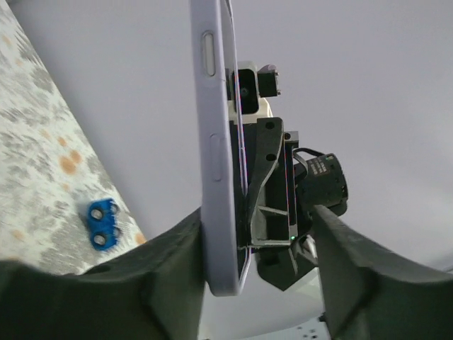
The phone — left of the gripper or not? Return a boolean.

true

